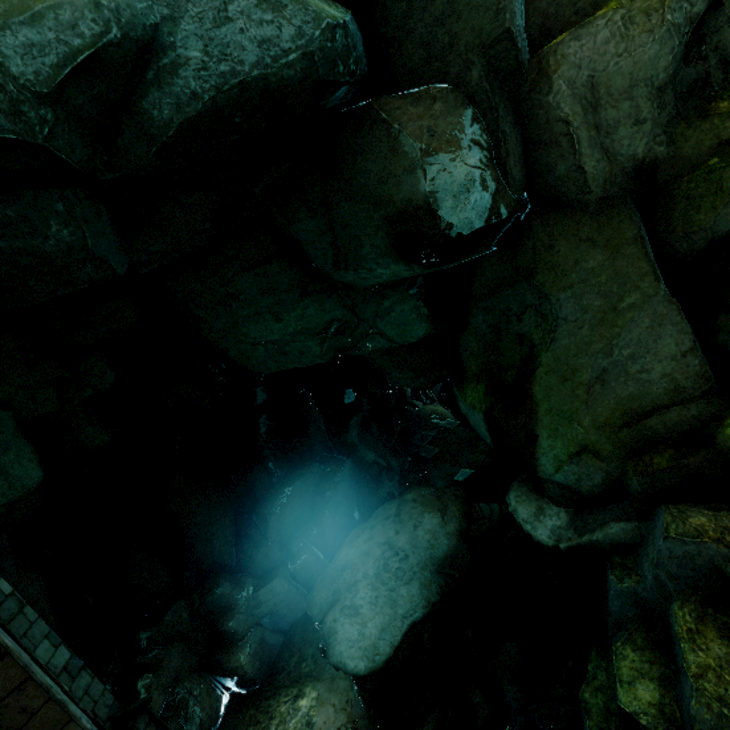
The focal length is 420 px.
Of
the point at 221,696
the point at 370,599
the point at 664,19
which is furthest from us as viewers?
the point at 221,696

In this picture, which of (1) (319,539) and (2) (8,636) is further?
(1) (319,539)

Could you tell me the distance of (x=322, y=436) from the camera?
72.6ft

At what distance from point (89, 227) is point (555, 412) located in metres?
8.77

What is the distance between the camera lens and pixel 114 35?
5.39 m

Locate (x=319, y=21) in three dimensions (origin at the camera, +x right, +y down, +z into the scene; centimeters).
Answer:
(-64, -493, 615)

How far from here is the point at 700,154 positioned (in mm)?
7804

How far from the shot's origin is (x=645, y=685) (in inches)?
259

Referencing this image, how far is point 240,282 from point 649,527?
10438mm

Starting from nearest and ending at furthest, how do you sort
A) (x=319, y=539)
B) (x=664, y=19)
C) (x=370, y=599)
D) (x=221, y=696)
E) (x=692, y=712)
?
(x=692, y=712) < (x=664, y=19) < (x=370, y=599) < (x=221, y=696) < (x=319, y=539)

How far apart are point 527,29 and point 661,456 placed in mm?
8498

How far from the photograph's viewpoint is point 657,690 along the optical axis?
6.45 meters

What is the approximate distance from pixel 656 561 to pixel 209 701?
1687 cm

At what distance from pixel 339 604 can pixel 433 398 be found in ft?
74.1

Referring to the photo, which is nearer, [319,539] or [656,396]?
[656,396]

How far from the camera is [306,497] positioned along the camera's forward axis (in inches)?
827

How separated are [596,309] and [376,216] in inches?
180

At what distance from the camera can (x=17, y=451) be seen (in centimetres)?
834

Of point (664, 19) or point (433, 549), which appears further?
point (433, 549)

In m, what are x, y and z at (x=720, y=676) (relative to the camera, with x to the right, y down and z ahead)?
(4.86, 4.26, 5.63)

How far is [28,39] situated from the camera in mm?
5095

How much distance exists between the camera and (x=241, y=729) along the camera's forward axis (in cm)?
1554

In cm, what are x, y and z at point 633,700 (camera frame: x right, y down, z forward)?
(425, 529, 652)
